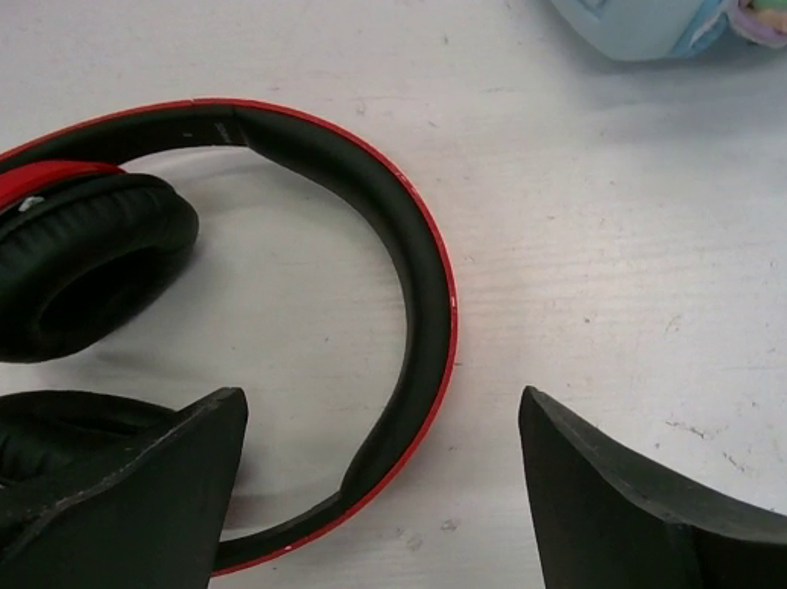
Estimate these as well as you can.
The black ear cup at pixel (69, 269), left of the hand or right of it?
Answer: left
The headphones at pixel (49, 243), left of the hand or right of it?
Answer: left
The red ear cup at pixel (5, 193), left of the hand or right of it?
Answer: left
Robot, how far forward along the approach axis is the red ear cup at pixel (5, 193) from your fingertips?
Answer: 6.7 cm
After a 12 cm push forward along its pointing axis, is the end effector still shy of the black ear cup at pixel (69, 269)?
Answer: no
